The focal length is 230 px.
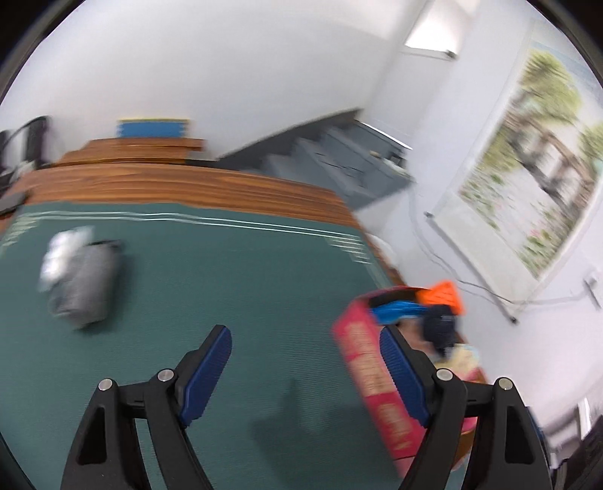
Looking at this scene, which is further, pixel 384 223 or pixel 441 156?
pixel 384 223

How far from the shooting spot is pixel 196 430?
0.152 meters

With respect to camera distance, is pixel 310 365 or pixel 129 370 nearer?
pixel 129 370

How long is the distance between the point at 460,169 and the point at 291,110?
1354mm

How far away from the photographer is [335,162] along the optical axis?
1623 mm

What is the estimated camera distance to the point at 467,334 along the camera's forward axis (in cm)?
100.3

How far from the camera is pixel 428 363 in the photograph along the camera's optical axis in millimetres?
75

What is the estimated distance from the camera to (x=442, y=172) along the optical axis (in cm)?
112.0

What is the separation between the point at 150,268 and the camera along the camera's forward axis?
0.250 meters

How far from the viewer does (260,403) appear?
0.642ft

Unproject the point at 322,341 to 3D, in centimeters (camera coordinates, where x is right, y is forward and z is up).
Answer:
(2.2, 27.8, -9.4)

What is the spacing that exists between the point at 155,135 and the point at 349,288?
1.784 metres

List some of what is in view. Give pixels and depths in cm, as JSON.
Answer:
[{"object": "green mat", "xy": [234, 279], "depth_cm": 29.5}]

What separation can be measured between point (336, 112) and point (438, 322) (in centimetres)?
206.9

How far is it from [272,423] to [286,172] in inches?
66.21

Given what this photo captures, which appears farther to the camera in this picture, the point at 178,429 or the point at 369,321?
the point at 369,321

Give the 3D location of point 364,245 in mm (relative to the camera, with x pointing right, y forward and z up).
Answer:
(129, 489, 42)

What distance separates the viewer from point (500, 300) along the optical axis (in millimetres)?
842
